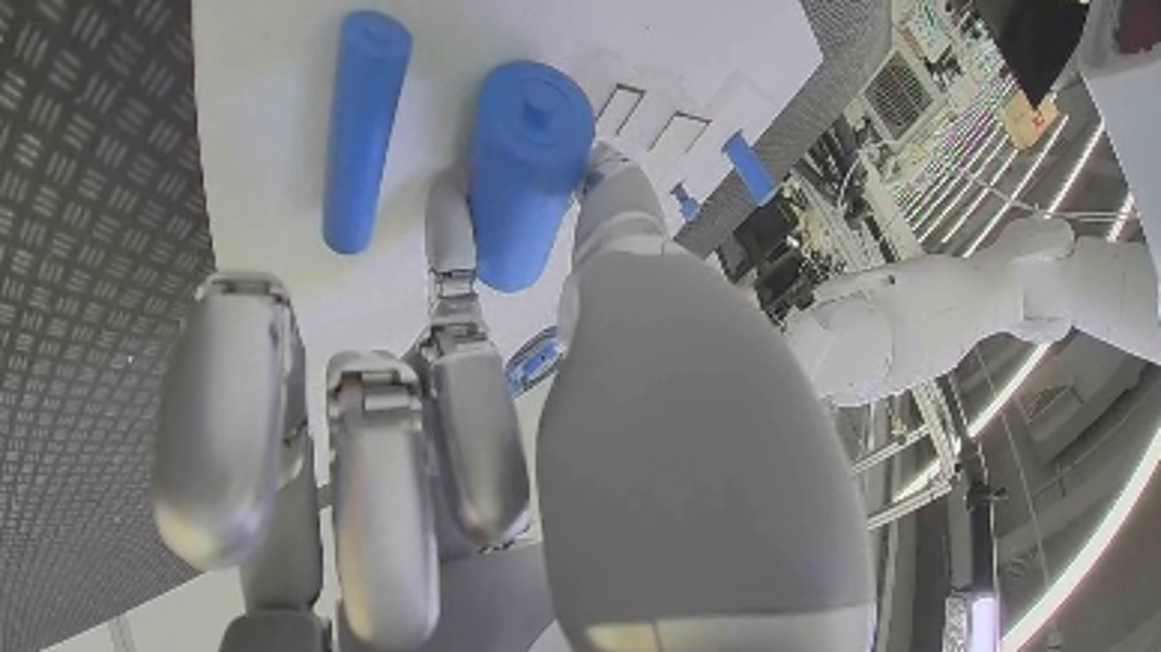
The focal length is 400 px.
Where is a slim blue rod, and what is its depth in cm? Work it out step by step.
Location: (363, 130)
Edge pixels: (351, 251), (378, 13)
Span in the image = sqrt((378 - 351)**2 + (251 - 13)**2) = 240 px
True span ~ 4.9 cm
Distance = focal length * true span / span in the image = 400 * 4.9 / 240 = 8.2 cm
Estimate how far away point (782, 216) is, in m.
1.545
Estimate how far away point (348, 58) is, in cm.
6.6
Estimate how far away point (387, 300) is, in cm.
15.8
